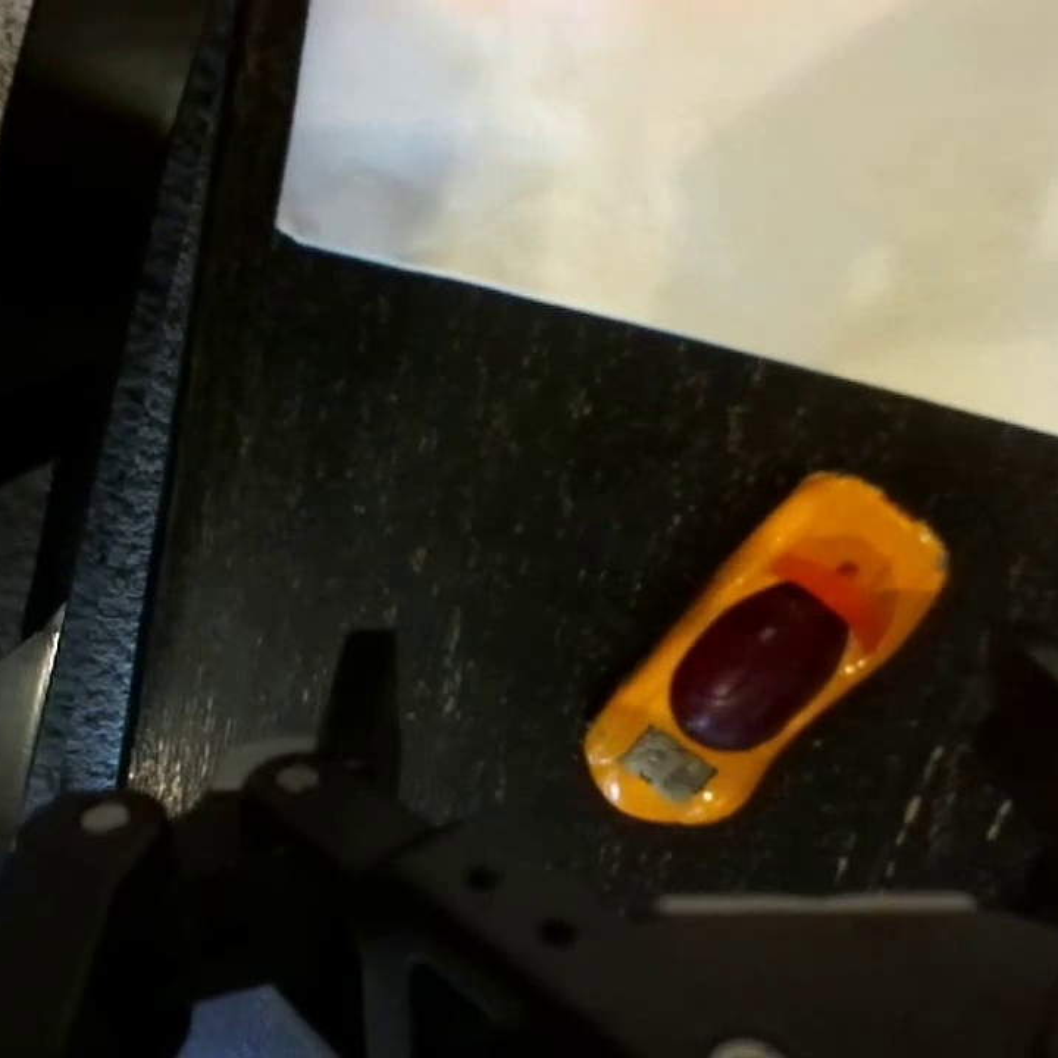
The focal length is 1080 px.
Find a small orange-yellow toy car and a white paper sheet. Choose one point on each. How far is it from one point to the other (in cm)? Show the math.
Small orange-yellow toy car: pixel (813, 604), depth: about 17.1 cm
White paper sheet: pixel (1016, 207), depth: about 16.6 cm
Offset across the image: about 6.8 cm
Depth offset = 17.1 - 16.6 = 0.5 cm
Distance = sqrt(offset across the image^2 + depth offset^2) = sqrt(6.8^2 + 0.5^2) = 6.8 cm
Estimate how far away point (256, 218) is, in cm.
18.0
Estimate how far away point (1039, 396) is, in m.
0.17
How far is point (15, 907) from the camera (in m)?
0.09
